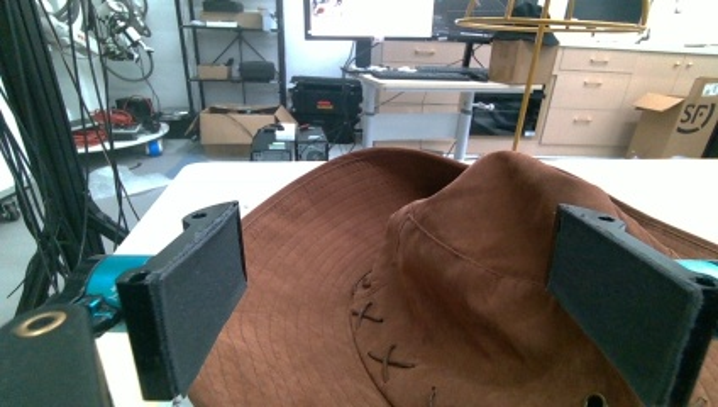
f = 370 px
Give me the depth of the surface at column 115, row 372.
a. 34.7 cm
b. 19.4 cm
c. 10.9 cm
b. 19.4 cm
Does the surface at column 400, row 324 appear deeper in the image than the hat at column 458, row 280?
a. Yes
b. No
a. Yes
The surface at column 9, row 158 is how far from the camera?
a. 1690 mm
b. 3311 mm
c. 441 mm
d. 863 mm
d. 863 mm
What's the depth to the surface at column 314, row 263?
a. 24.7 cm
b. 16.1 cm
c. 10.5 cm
a. 24.7 cm
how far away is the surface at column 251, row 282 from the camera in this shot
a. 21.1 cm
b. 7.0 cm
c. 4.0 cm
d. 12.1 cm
a. 21.1 cm
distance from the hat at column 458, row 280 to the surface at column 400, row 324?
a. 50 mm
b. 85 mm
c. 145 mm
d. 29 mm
a. 50 mm
